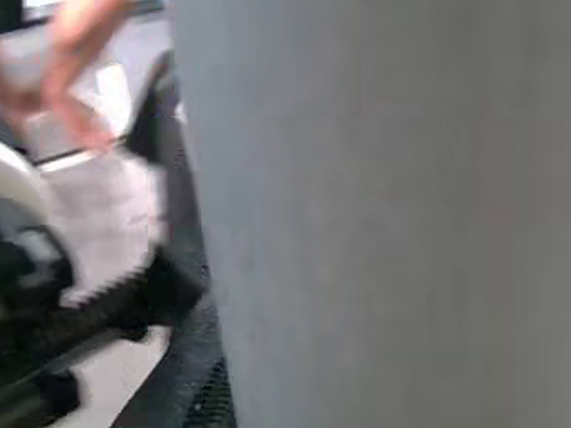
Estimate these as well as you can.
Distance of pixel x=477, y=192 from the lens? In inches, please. The z-distance from the camera to pixel x=477, y=192 is 2 inches.
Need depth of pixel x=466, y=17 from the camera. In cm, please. The z-distance from the camera to pixel x=466, y=17 is 4 centimetres.
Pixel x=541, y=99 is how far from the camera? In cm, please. The depth of pixel x=541, y=99 is 4 centimetres.
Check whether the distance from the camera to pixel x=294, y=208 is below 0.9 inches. No
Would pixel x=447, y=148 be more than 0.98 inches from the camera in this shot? Yes
